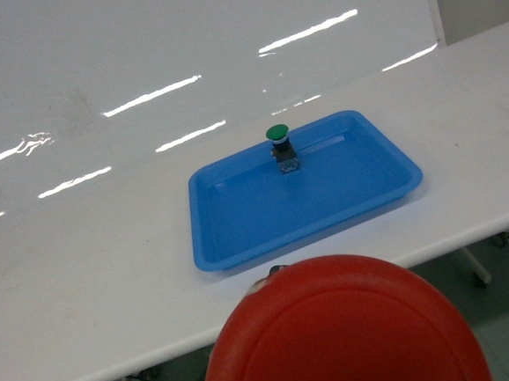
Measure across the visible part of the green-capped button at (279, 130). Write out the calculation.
Real size ≈ 3.5 cm
Endpoints: (268, 137), (287, 127)
Apparent size = √((287 − 268)² + (137 − 127)²) = 21 px
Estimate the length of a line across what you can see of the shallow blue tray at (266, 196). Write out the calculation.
Real size ≈ 32.0 cm
Endpoints: (192, 228), (393, 144)
Apparent size = √((393 − 192)² + (228 − 144)²) = 218 px
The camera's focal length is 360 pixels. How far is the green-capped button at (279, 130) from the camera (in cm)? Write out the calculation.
Depth = focal length × real size ÷ apparent size = 360 × 3.5 ÷ 21 = 60.0 cm
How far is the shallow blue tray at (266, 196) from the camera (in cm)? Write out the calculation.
Depth = focal length × real size ÷ apparent size = 360 × 32.0 ÷ 218 = 52.8 cm
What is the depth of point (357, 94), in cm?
73.3
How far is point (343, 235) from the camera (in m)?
0.46
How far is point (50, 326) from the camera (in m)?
0.51
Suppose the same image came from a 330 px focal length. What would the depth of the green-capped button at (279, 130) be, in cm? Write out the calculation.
Depth = focal length × real size ÷ apparent size = 330 × 3.5 ÷ 21 = 55.0 cm
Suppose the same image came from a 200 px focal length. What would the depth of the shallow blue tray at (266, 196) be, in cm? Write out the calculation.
Depth = focal length × real size ÷ apparent size = 200 × 32.0 ÷ 218 = 29.4 cm
